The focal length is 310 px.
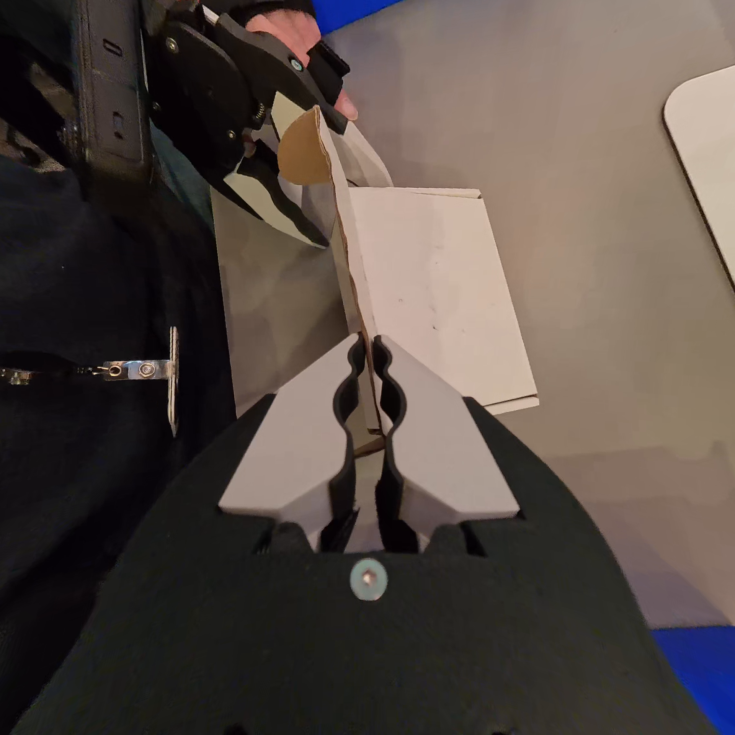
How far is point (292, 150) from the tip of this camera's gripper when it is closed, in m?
0.117

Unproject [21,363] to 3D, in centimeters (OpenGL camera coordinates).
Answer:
(-19.3, 0.2, -17.2)

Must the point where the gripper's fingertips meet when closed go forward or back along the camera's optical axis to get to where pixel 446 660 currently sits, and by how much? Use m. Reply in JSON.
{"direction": "back", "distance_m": 0.111}

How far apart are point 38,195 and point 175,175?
5.15 inches

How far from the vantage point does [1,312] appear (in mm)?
180

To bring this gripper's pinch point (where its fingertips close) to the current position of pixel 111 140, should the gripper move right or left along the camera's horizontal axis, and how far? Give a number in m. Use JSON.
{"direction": "left", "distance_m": 0.106}

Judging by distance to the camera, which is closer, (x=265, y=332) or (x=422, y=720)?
(x=422, y=720)

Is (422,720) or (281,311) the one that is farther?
(281,311)

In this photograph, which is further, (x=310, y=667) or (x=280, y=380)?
(x=280, y=380)

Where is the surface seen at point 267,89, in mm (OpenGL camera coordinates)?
(-54, 150, -166)

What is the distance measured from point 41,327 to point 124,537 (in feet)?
0.575

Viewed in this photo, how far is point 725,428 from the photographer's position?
225 millimetres

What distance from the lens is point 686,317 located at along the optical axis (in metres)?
0.237

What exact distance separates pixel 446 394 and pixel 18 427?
0.250 meters

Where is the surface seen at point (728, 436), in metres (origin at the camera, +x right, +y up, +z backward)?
(0.262, -0.050, -0.224)

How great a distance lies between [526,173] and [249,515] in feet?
1.081

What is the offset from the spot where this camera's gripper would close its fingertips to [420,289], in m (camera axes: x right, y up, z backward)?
(0.031, 0.031, -0.030)

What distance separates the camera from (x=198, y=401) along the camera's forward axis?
0.283 meters

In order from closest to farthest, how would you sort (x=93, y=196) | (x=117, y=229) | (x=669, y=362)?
(x=93, y=196), (x=669, y=362), (x=117, y=229)

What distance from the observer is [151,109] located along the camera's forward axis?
0.182m

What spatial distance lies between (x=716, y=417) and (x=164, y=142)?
567 mm

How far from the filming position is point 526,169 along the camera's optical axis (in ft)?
0.883

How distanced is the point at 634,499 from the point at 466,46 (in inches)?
16.43

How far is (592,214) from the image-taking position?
0.257 meters

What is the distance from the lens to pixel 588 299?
250 mm

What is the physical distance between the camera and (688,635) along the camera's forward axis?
0.206 metres

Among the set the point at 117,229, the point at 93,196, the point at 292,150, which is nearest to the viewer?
the point at 93,196
